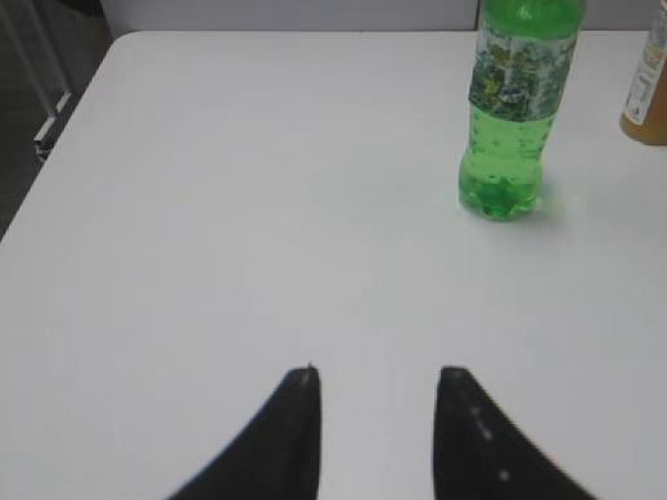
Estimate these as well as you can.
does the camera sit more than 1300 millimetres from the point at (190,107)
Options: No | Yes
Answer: No
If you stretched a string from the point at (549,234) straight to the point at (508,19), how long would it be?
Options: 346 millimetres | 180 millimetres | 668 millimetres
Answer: 180 millimetres
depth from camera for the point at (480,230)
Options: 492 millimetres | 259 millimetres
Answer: 492 millimetres
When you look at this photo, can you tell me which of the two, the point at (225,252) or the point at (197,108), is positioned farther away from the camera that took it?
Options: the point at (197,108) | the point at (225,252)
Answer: the point at (197,108)
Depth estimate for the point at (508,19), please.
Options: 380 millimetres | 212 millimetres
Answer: 380 millimetres
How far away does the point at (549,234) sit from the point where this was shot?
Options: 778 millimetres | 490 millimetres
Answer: 490 millimetres
